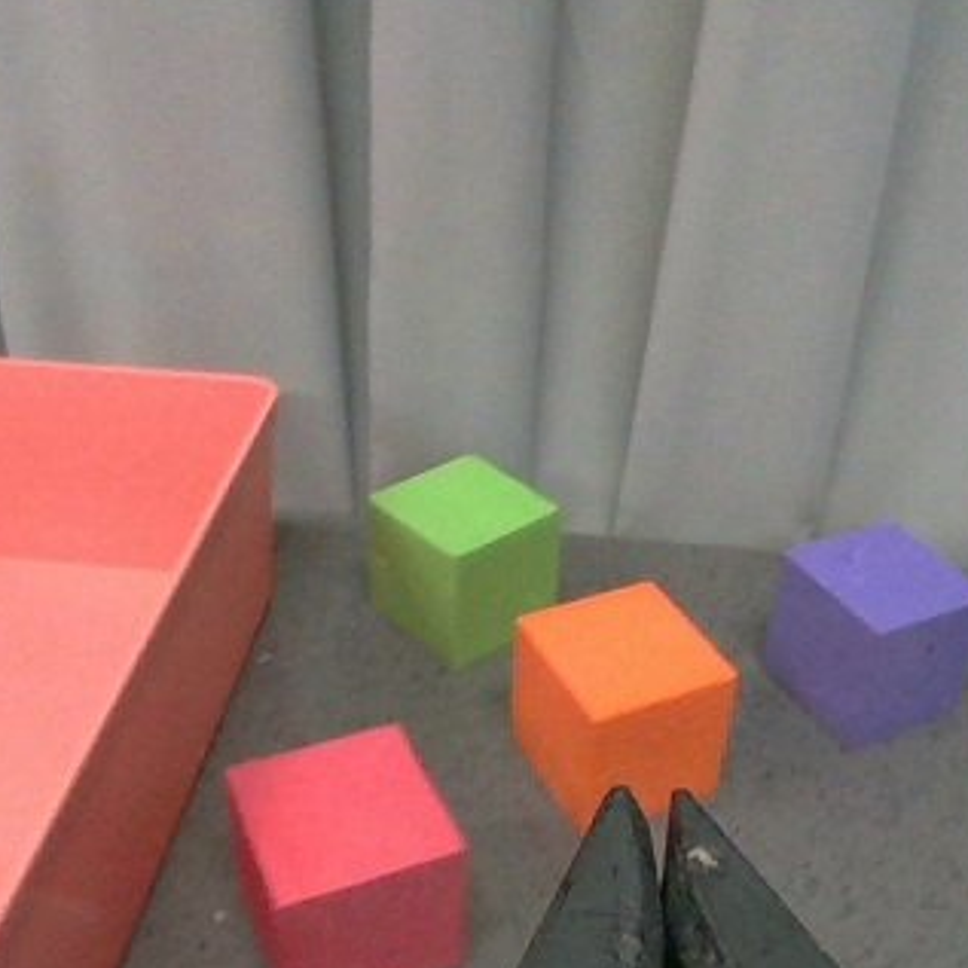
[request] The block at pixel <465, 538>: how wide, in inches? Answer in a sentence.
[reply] The breadth of the block at pixel <465, 538> is about 3.3 in.
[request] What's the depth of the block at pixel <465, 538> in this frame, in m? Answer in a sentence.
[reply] In this image, the depth of the block at pixel <465, 538> is roughly 0.508 m.
